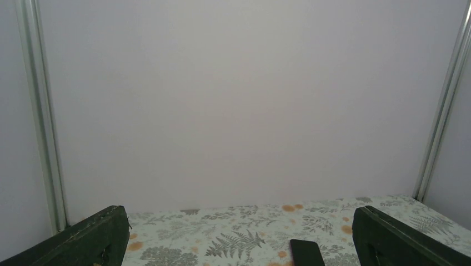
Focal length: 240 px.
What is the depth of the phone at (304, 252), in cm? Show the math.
True size ≈ 7.1 cm
Opposite edges: (291, 252), (320, 252)
Size in the image = 320 - 291 = 29 px
Depth = focal length × true size / size in the image = 240 × 7.1 / 29 = 58.8 cm
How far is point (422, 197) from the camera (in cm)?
89.8
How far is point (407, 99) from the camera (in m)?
0.786
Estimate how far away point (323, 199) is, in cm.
83.2
